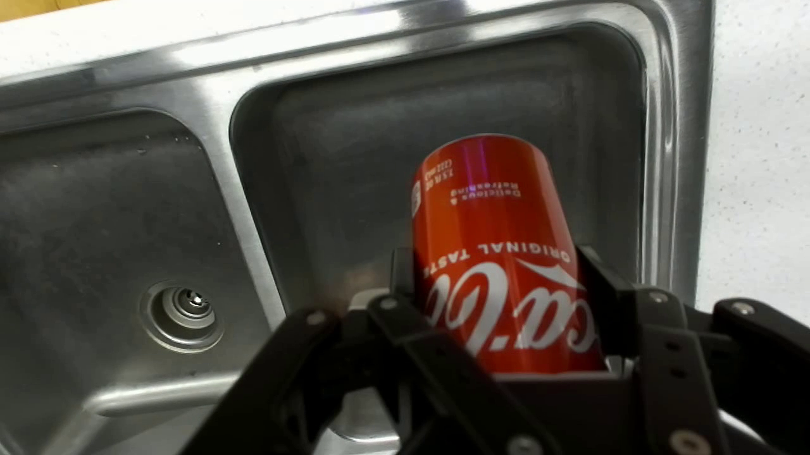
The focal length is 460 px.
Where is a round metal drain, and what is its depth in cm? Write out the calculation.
Position in the image: (178, 316)
Edges: (148, 333), (209, 301)
Apparent size = √((209 - 148)² + (333 - 301)²) = 69 px
Real size ≈ 9.6 cm
Depth = focal length × real size / apparent size = 460 × 9.6 / 69 = 64.0 cm
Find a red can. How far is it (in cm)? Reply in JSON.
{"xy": [502, 292], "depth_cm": 12.9}
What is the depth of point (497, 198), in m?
0.150
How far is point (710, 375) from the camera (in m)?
0.117
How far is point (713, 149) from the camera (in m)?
0.400
